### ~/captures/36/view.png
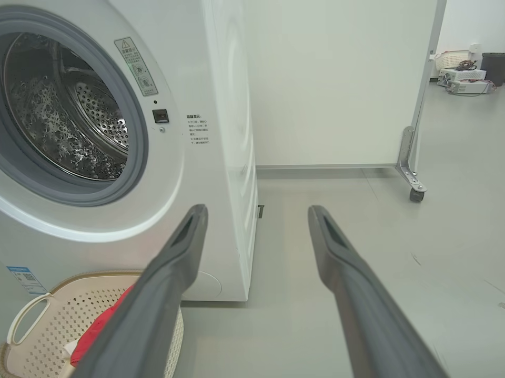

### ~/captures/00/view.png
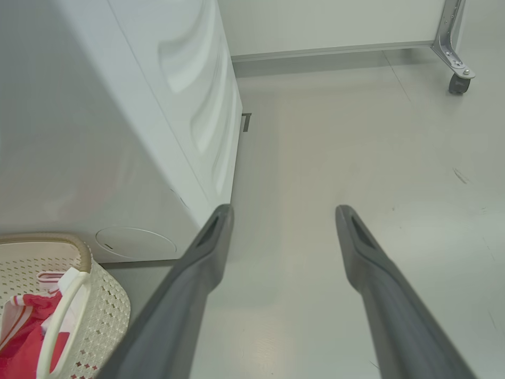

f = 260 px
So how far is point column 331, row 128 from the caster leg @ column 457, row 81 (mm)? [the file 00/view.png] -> I get 336 millimeters.
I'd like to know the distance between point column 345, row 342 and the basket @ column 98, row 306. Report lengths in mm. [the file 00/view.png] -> Straight line: 307 millimeters.
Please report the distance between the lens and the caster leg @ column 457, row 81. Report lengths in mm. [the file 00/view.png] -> Around 610 millimeters.
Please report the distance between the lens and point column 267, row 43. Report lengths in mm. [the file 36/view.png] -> Roughly 864 millimeters.
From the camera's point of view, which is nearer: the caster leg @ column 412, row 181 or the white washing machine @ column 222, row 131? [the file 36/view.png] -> That's the white washing machine.
